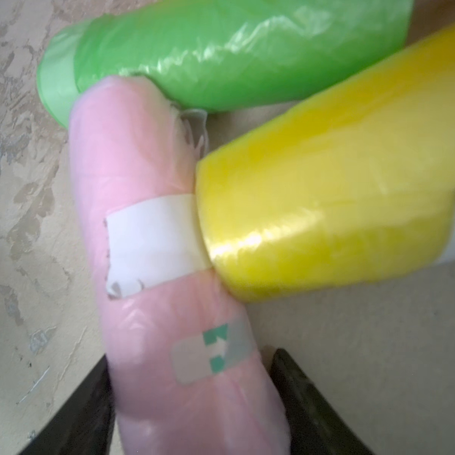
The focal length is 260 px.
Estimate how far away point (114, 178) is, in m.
0.09
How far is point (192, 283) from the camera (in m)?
0.08
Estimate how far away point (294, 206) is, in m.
0.06
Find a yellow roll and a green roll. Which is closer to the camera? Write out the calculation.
Yellow roll: pixel (348, 177), depth: about 5.9 cm
Green roll: pixel (229, 51), depth: about 9.0 cm
Compare the depths: 5.9 < 9.0
Closer: yellow roll
